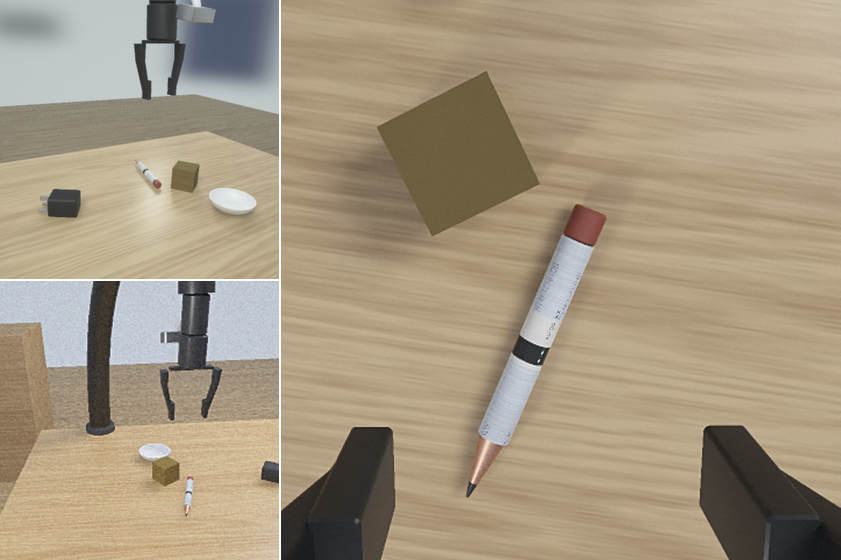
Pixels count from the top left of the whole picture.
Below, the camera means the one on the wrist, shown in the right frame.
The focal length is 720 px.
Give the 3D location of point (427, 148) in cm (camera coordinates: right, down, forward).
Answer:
(-4.9, -4.9, 26.4)

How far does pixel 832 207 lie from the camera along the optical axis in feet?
1.06

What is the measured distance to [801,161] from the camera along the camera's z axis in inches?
12.51

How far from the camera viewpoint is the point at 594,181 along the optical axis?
1.032ft

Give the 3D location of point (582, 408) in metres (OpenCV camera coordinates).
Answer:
(0.010, 0.059, 0.333)

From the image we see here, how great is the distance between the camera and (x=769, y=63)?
0.31 m

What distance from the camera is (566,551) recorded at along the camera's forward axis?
13.59 inches

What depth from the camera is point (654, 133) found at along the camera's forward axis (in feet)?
1.02

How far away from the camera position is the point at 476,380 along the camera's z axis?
32.8 cm

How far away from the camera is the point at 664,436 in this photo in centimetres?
33.7

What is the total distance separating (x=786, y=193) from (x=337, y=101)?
0.20 metres

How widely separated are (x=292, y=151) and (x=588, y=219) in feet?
0.43

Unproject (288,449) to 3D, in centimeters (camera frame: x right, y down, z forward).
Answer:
(-12.8, 8.0, 32.9)

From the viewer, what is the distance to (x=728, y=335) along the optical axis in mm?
330
